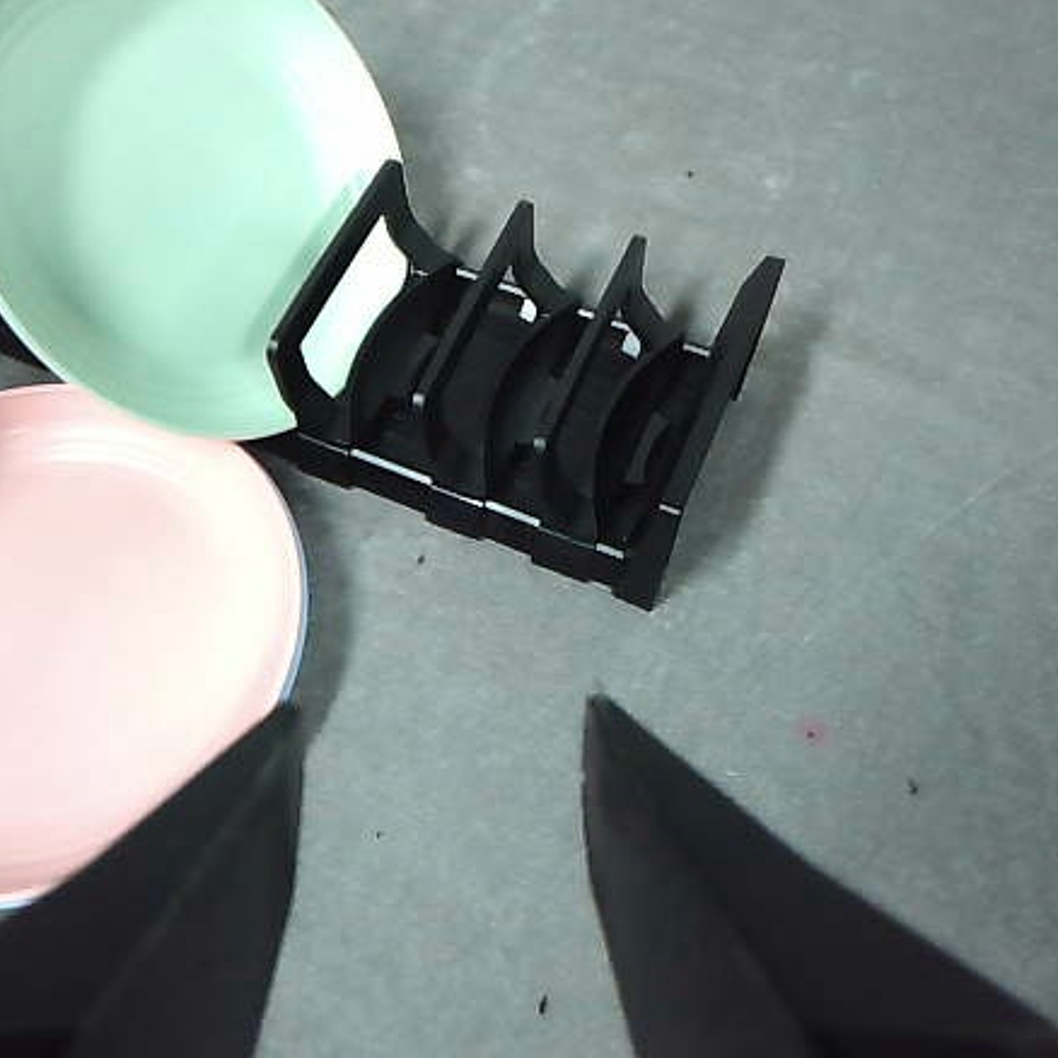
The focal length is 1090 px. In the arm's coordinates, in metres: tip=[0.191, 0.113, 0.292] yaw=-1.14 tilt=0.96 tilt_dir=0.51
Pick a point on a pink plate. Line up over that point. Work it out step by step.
Pink plate: pixel (8, 621)
Where the gripper would land: (522, 1034)
Error right in the image: about -0.193 m
Error up in the image: about 0.139 m
Image right, in the arm's axes = (cos(yaw), sin(yaw)) = (cos(-1.14), sin(-1.14)) = (0.418, -0.909)
Image up, in the arm's axes = (-sin(yaw), cos(yaw)) = (0.909, 0.418)
Move = error right * image right + error up * image up = -0.193 * (0.418, -0.909) + 0.139 * (0.909, 0.418) = (0.046, 0.234) m
Goal = tip + move = (0.191, 0.113) + (0.046, 0.234) = (0.237, 0.347) m
Length of the move = sqrt(0.046^2 + 0.234^2) = 0.238 m
Lined up before the move (within 0.02 m)? 0.238 >= 0.02, so no
